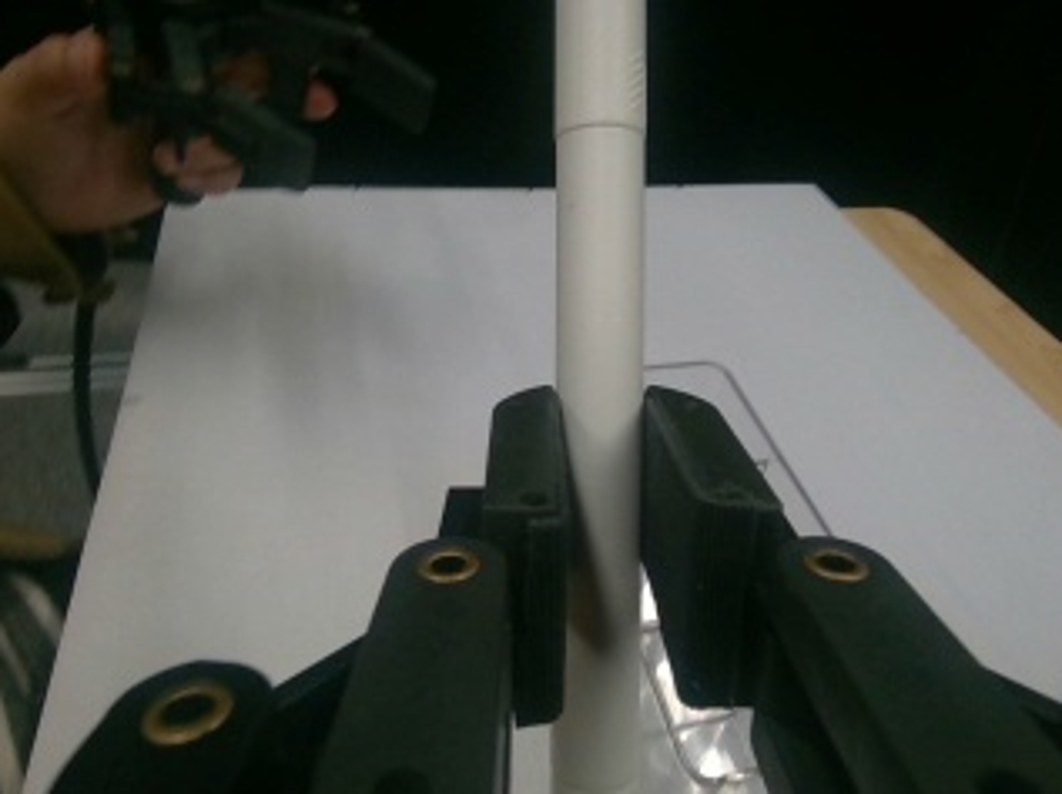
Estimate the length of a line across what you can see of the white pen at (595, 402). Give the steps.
Actual span ≈ 1.1 cm
Edge pixels: (561, 402), (641, 402)
Span in the image = 641 - 561 = 80 px
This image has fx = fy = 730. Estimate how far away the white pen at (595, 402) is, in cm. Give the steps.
Depth = focal length * actual span / span in the image = 730 * 1.1 / 80 = 10.0 cm
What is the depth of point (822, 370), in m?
0.43
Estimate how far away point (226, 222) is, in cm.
47.3
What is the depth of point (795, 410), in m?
0.41
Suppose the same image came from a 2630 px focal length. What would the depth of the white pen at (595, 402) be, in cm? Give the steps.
Depth = focal length * actual span / span in the image = 2630 * 1.1 / 80 = 36.2 cm
